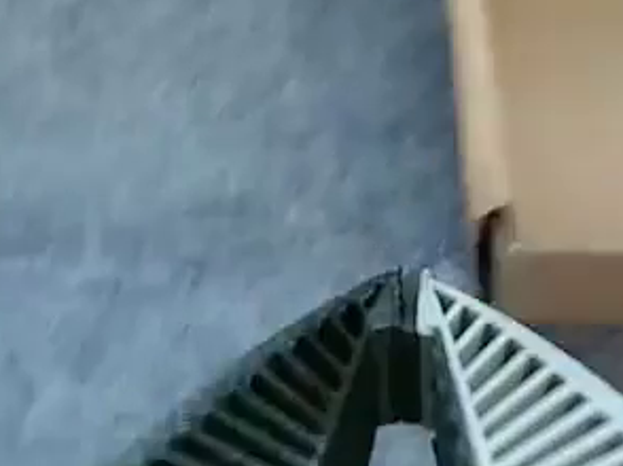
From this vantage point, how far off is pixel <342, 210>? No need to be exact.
22 cm
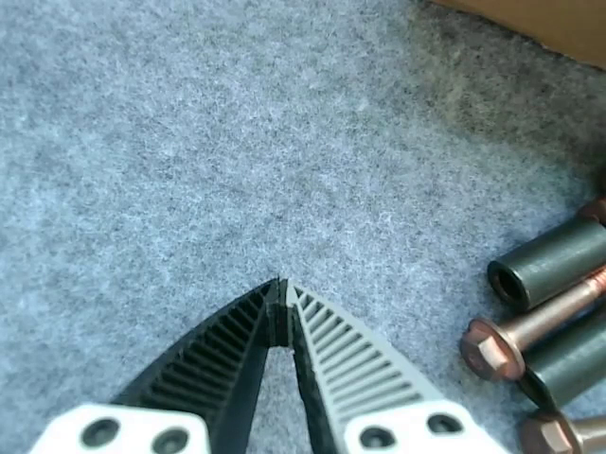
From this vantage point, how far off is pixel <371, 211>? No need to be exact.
14 cm
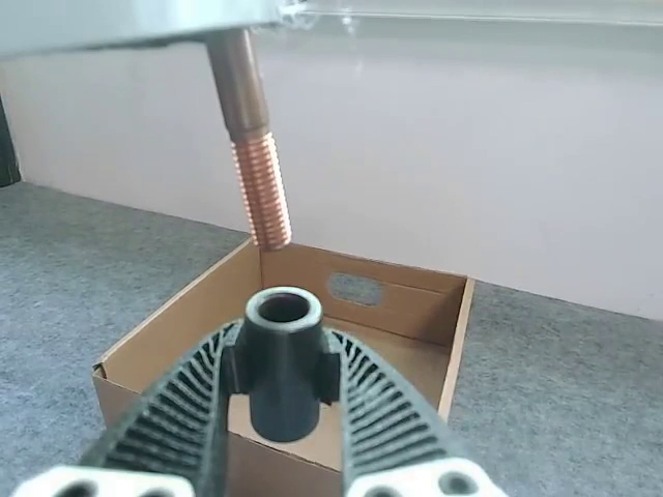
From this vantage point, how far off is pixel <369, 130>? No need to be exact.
47 cm
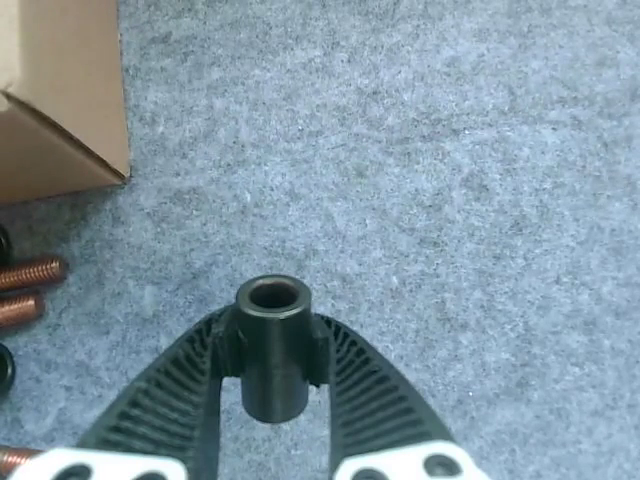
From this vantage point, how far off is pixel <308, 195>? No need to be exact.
18 cm
